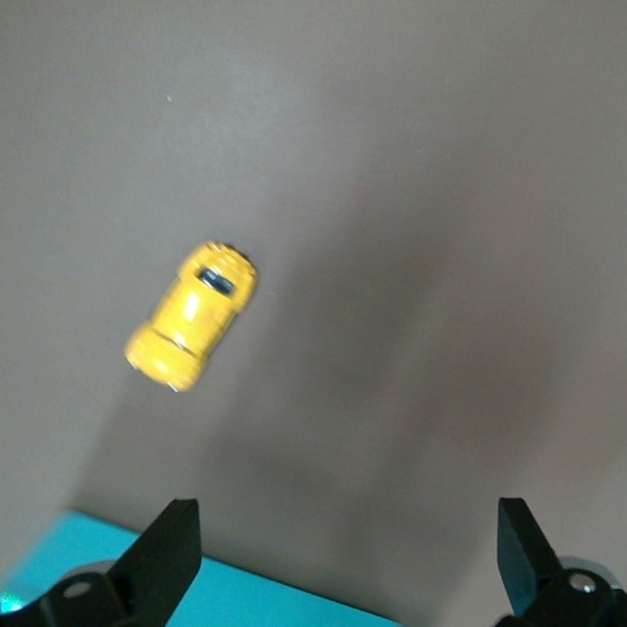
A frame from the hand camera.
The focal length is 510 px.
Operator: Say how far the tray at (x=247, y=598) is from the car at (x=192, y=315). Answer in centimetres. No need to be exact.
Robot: From the tray to the car it is 22 centimeters.
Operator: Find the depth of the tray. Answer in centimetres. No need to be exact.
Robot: The z-distance from the camera to the tray is 39 centimeters.
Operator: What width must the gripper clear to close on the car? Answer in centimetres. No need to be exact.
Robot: The real-world width of the car is close to 5 centimeters.
